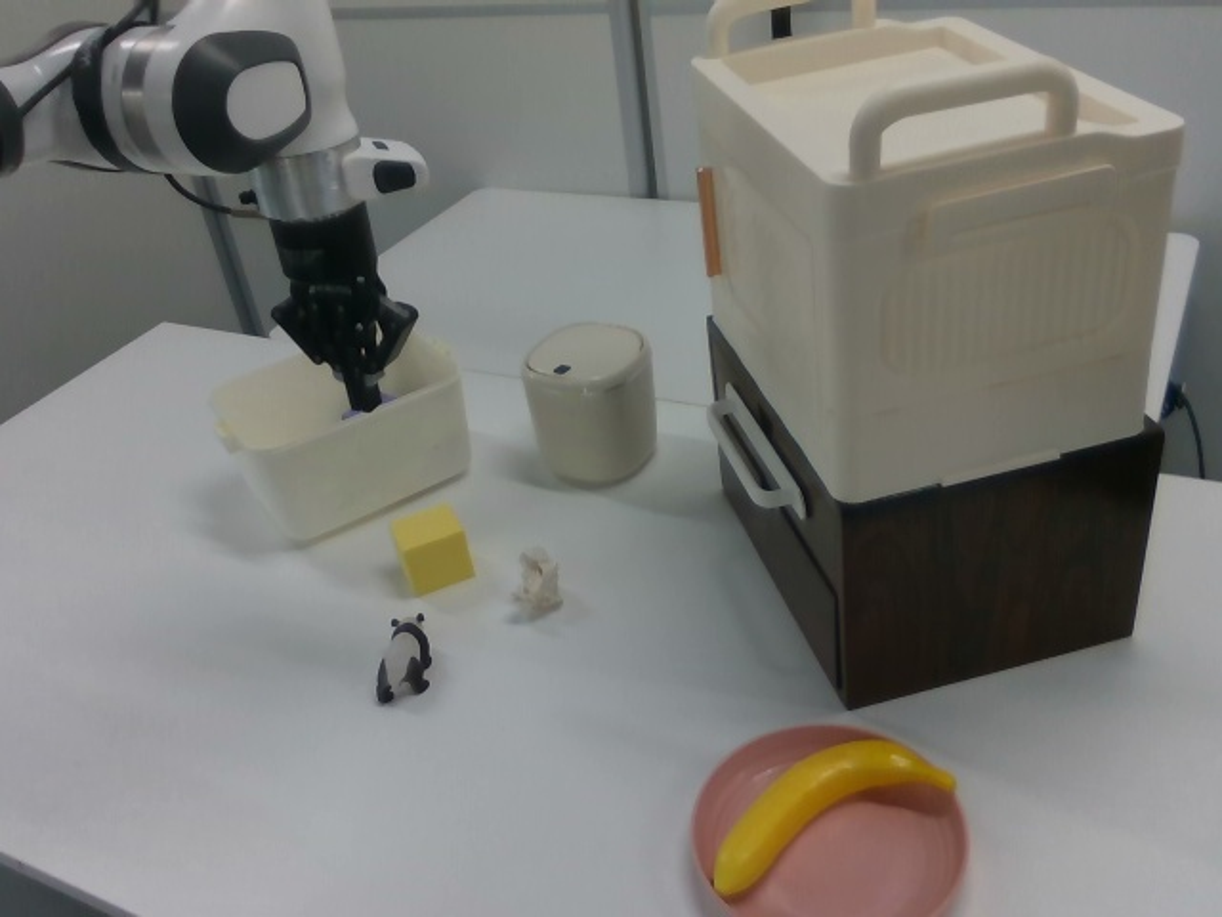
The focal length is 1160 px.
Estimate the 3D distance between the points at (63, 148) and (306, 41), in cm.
17.8
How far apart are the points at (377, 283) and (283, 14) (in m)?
0.213
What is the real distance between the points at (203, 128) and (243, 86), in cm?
3.8
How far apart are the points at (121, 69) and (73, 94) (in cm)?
4.5
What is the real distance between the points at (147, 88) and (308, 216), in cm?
16.1
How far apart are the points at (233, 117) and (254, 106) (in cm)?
1.8
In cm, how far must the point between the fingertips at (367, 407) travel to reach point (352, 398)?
1.9
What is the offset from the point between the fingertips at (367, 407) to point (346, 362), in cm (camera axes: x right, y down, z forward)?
-1.2, -3.7, -2.6
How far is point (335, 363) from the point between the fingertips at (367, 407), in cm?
5.0
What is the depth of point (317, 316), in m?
0.928
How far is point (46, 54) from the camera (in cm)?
76.6
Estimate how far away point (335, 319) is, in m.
0.934
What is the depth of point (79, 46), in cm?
76.5
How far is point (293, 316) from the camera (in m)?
0.953
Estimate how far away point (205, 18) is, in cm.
74.7
